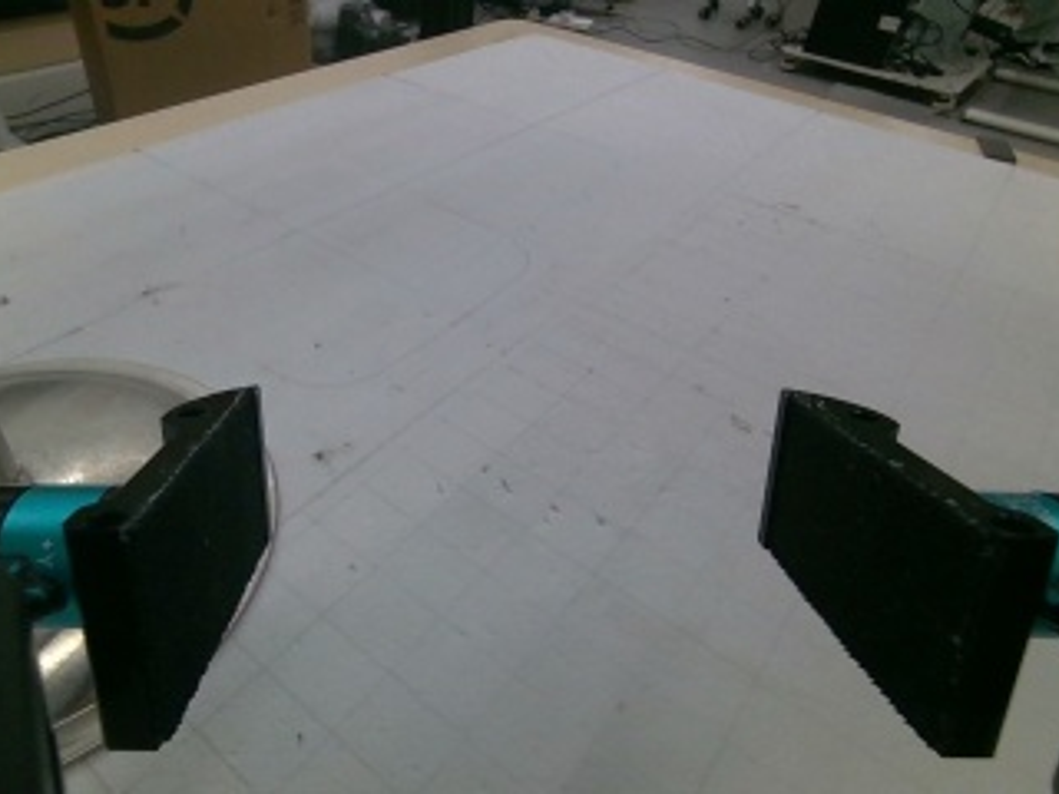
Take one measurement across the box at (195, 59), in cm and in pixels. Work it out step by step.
Physical size ≈ 52.4 cm
Edges: (84, 59), (309, 59)
Apparent size = 309 - 84 = 225 px
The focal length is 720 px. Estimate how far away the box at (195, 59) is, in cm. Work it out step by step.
Distance = focal length × physical size / apparent size = 720 × 52.4 / 225 = 167.7 cm
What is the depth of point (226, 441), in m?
0.093
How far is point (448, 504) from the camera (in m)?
0.221
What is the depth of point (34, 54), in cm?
207.7
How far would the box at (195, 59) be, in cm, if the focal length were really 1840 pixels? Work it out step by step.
Distance = focal length × physical size / apparent size = 1840 × 52.4 / 225 = 428.5 cm
